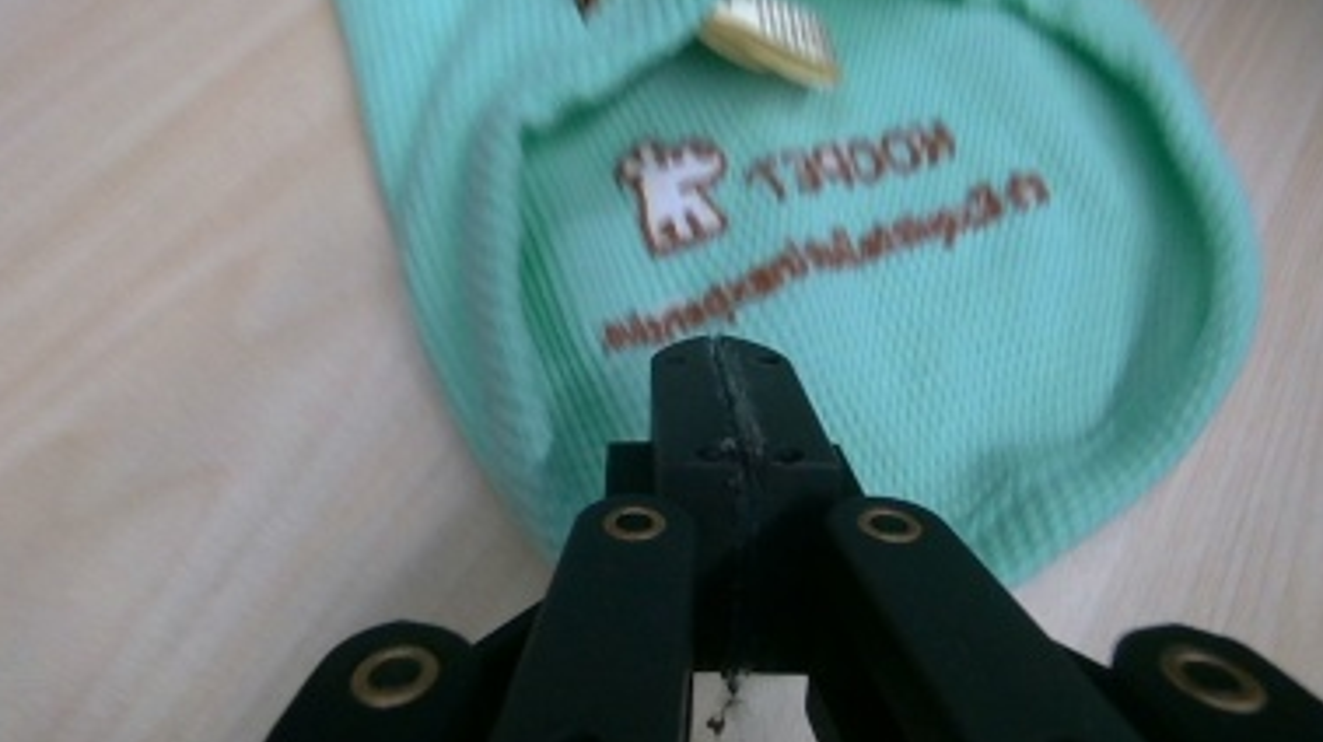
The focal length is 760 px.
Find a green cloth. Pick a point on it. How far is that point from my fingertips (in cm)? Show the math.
Where the fingertips would meet: pixel (712, 404), depth ~ 11.4 cm
Green cloth: pixel (960, 225), depth ~ 14.9 cm
Ahead = object depth - fingertip depth = 14.9 - 11.4 = 3.5 cm
Right of the fingertips ~ 5.2 cm
Down from the fingertips ~ -3.3 cm
Straight-line distance = sqrt(ahead**2 + right**2 + down**2) = sqrt(3.5**2 + 5.2**2 + (-3.3)**2) = 7.1 cm
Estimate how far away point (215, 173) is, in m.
0.138
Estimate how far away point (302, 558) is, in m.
0.118
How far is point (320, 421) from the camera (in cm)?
12.5
